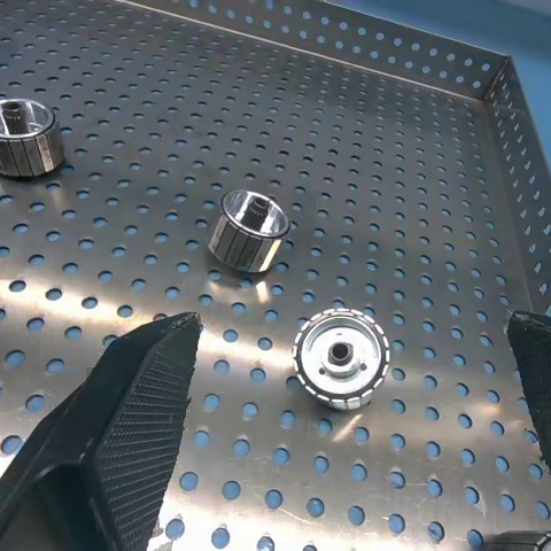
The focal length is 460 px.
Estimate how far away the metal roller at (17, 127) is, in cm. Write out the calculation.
Real span ≈ 4.0 cm
Edge pixels: (9, 99), (31, 176)
Span in pixels = sqrt((31 - 9)^2 + (176 - 99)^2) = 80 px
Depth = focal length * real span / span in pixels = 460 * 4.0 / 80 = 23.0 cm
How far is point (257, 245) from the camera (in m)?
0.216
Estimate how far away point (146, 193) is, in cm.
25.5
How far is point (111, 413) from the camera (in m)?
0.062
